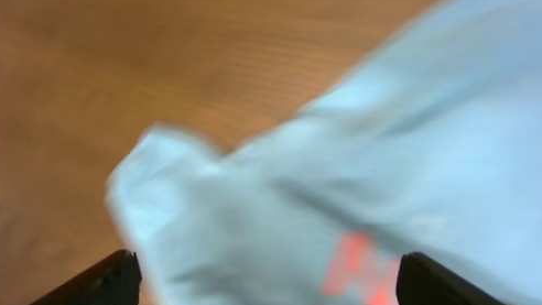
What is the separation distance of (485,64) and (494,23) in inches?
1.23

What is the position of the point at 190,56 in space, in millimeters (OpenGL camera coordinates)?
(-69, 81, -300)

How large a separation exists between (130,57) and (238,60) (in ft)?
0.322

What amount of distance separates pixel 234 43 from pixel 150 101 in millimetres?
87

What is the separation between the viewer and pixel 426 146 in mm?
265

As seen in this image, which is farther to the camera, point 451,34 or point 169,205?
point 169,205

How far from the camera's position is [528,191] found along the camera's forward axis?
25.2cm

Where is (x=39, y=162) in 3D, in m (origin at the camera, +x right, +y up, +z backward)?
(-0.210, -0.009, -0.321)

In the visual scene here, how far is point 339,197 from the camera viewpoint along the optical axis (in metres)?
0.274

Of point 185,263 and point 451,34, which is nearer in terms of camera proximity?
point 451,34

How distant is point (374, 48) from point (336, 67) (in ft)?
0.104

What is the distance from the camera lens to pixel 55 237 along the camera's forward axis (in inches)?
12.40

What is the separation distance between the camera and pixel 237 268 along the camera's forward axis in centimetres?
28.6

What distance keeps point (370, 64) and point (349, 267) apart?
155 mm

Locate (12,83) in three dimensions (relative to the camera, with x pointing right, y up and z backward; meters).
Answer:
(-0.243, 0.065, -0.329)

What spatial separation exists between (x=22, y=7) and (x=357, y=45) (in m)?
0.314

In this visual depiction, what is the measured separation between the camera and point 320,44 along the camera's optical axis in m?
0.281

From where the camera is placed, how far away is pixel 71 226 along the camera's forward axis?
313mm

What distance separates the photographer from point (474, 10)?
263 mm

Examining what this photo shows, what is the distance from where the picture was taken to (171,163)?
29.9 cm
